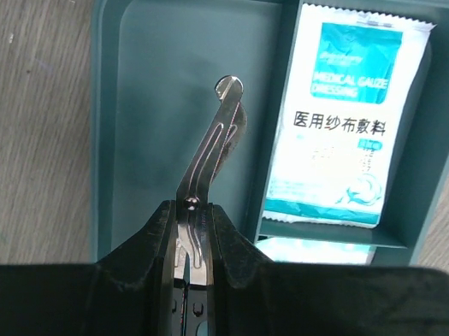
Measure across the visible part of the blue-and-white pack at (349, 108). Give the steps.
Actual size ≈ 9.8 cm
Edges: (327, 222), (368, 13)
Apparent size = √((368 − 327)² + (222 − 13)²) = 213 px
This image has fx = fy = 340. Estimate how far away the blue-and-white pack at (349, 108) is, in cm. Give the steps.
Depth = focal length × actual size / apparent size = 340 × 9.8 / 213 = 15.6 cm
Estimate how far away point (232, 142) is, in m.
0.14
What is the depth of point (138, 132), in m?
0.17
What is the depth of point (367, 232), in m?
0.17
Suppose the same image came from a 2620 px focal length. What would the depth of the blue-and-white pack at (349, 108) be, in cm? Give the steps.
Depth = focal length × actual size / apparent size = 2620 × 9.8 / 213 = 120.5 cm
